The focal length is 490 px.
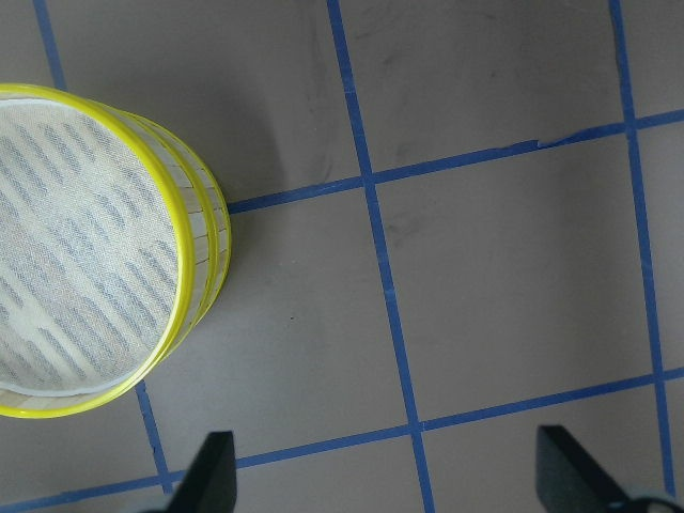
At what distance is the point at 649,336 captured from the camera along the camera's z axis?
18.13 inches

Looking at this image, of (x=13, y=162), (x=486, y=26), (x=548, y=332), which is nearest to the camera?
(x=13, y=162)

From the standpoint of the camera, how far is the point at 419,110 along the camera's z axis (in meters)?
0.426

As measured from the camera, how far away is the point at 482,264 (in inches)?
17.61

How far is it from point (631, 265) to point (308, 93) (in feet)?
1.080

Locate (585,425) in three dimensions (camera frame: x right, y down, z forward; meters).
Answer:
(0.227, 0.166, 0.472)

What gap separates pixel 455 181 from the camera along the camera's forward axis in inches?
17.15

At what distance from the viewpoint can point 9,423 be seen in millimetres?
460

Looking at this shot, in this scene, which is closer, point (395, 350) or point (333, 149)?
point (333, 149)

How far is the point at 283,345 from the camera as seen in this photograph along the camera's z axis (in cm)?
45.4

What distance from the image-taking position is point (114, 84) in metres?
0.418

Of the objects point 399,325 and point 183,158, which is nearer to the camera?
point 183,158

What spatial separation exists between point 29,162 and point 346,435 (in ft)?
1.138

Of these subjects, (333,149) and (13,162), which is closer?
(13,162)

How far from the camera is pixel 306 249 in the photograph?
44.2 cm

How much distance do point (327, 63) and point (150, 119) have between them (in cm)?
15.9

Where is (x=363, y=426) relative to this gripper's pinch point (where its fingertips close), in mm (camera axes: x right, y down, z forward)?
(4, 105, 308)

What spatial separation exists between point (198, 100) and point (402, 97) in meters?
0.174

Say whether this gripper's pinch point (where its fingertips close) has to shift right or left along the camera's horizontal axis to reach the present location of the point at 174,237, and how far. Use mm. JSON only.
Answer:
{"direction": "left", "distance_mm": 134}

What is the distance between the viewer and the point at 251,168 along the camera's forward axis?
1.412ft

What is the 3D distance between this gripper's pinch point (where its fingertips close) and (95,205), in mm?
280

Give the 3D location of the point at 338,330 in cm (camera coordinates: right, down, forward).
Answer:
(-0.9, 7.1, 45.3)

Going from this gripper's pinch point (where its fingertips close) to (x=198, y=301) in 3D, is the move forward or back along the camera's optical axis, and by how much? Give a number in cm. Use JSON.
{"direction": "forward", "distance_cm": 19.7}

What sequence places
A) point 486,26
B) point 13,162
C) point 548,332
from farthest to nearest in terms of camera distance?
point 548,332 → point 486,26 → point 13,162

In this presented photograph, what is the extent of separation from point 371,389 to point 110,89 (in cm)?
35.1

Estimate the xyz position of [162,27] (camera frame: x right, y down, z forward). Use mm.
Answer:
(-155, -189, 412)

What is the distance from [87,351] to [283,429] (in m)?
0.193
